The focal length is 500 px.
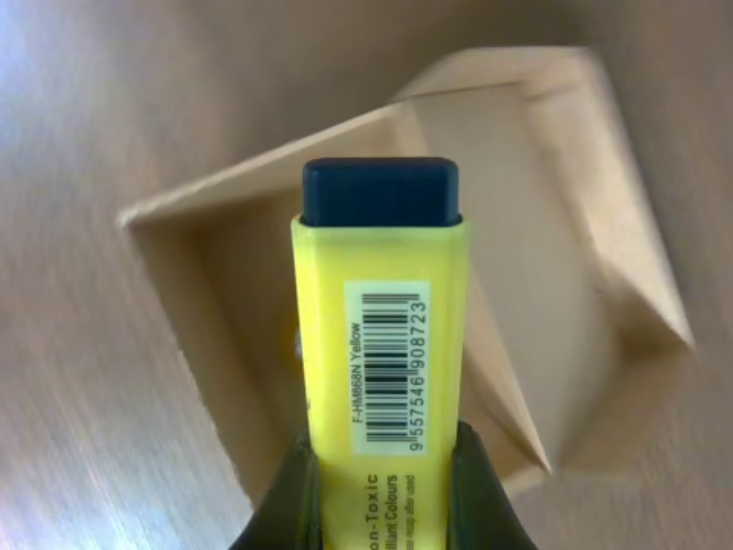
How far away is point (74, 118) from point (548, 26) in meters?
0.313

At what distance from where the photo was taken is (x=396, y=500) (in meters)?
0.076

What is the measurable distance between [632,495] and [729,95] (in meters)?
0.294

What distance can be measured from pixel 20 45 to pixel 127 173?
0.099m

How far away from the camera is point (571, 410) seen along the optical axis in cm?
27.5

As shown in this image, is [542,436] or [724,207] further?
[724,207]

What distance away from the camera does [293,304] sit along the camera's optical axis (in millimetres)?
323

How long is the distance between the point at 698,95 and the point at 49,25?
1.411 feet

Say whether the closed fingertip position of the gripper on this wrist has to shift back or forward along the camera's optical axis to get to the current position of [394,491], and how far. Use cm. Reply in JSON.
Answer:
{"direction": "back", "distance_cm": 1.9}

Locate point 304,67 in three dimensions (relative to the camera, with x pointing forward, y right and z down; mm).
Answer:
(319, -39, -133)

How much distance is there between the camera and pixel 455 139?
0.829ft

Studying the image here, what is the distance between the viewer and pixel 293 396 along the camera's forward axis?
327mm

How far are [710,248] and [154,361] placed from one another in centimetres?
38.9

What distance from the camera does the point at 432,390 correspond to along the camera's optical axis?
72 mm

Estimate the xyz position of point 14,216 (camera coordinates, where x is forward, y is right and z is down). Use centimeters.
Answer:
(31.4, -21.8, -3.7)

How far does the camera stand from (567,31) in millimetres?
328

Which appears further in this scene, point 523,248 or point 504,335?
point 523,248

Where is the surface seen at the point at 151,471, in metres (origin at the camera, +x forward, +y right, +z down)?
(0.327, -0.139, 0.128)

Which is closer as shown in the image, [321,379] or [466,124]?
[321,379]

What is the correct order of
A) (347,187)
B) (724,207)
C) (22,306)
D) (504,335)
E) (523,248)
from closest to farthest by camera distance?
(347,187), (504,335), (523,248), (22,306), (724,207)

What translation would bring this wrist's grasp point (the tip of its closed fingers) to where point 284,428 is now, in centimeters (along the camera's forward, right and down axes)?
(23.3, -5.7, 6.6)

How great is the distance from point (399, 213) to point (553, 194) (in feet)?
0.902

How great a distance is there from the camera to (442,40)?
324 mm

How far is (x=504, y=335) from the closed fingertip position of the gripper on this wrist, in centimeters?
16.4

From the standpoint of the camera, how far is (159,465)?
32.7 centimetres

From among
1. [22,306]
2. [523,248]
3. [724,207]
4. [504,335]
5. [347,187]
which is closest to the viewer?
[347,187]

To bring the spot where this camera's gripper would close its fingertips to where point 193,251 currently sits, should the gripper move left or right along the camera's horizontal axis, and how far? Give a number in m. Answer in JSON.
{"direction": "left", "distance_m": 0.112}
